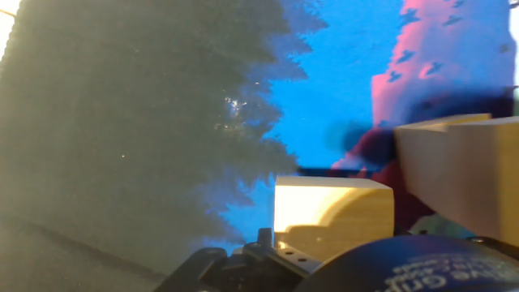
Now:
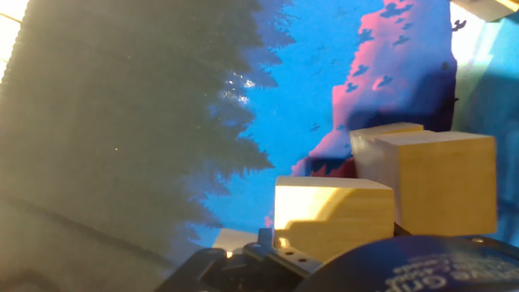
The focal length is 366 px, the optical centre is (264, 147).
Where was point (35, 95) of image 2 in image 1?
[30, 96]
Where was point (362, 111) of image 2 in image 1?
[408, 103]
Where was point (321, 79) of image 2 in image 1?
[358, 68]
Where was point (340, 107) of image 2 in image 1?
[381, 100]
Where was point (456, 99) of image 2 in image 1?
[515, 86]
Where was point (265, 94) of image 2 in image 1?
[293, 87]
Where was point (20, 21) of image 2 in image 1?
[14, 15]
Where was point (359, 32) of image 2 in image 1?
[402, 13]
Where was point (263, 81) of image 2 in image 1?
[290, 73]
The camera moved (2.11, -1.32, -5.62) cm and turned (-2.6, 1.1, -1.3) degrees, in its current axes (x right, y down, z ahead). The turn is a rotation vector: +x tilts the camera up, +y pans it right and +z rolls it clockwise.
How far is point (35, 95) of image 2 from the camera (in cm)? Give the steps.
Same point in image 1: (30, 96)
Lens distortion: small
Corrected for the turn = (30, 96) rotated by (2.6, -1.1, 1.3) degrees = (20, 73)
Parallax in y = 73 - 95 = -22 px
Pixels from centre = 73 - 147 = -74 px
Depth = (focal length * move down - pixels from centre * move ahead) / parallax = (366 * (-1.32) - (-74) * (-5.62)) / (-22) = (-483.12 - 415.88) / (-22) = -899 / (-22) = 40.9 cm
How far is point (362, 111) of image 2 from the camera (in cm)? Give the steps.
Same point in image 1: (408, 103)
Lens distortion: small
Corrected for the turn = (408, 103) rotated by (2.6, -1.1, 1.3) degrees = (402, 90)
Parallax in x = 402 - 362 = 40 px
Pixels from centre = 402 - 264 = 138 px
Depth = (focal length * move right - pixels from centre * move ahead) / parallax = (366 * 2.11 - 138 * (-5.62)) / 40 = (772.26 - (-775.56)) / 40 = 1547.82 / 40 = 38.7 cm
